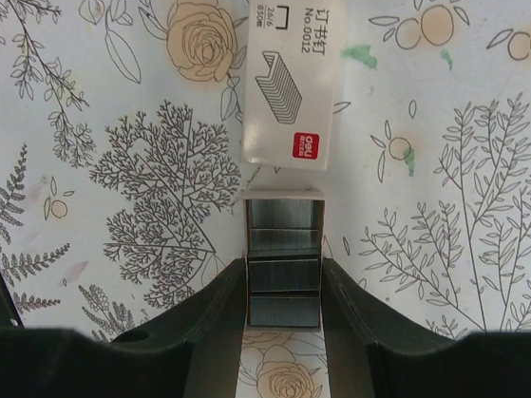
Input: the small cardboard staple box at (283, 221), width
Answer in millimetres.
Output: About 28 millimetres, judging by the image.
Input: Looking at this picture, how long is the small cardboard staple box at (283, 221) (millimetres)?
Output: Somewhere around 53 millimetres.
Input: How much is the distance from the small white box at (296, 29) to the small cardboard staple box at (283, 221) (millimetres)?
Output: About 63 millimetres, straight-line.
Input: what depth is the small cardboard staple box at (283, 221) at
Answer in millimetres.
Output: 135 millimetres.
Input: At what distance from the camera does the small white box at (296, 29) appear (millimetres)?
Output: 116 millimetres or so.
